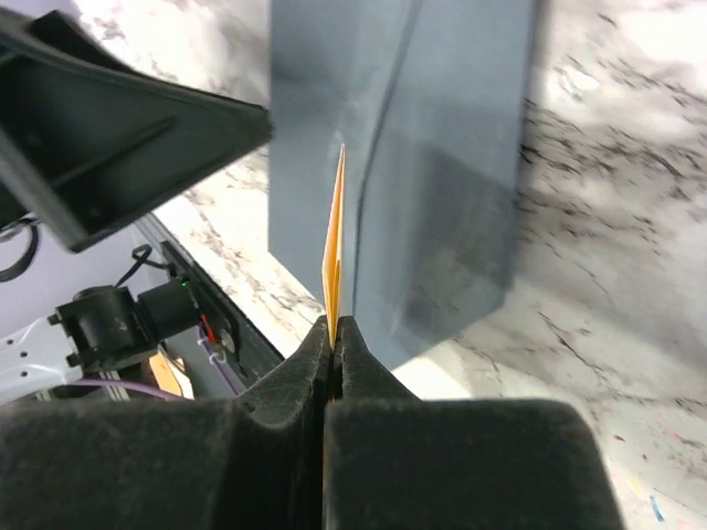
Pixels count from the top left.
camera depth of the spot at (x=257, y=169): 29 centimeters
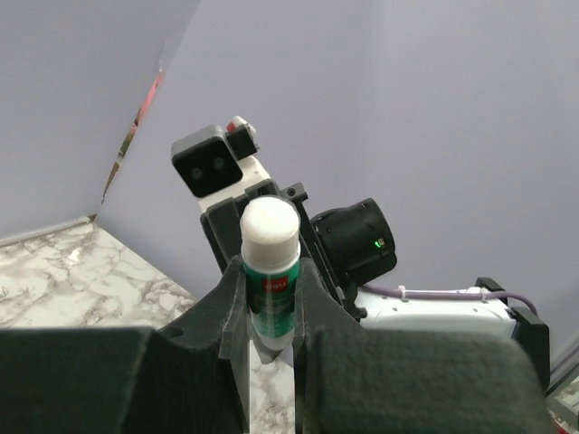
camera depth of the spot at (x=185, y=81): 78 centimeters
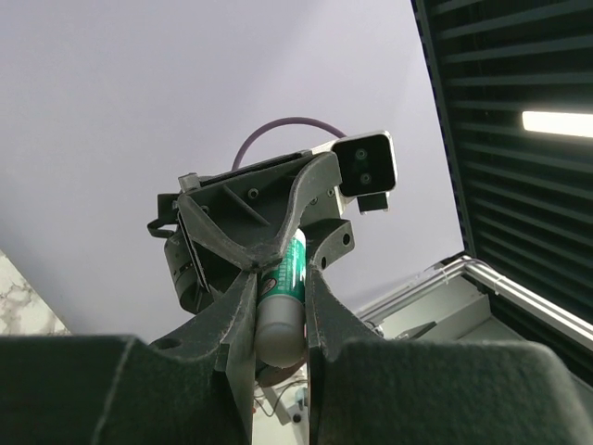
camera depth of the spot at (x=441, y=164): 89 centimeters
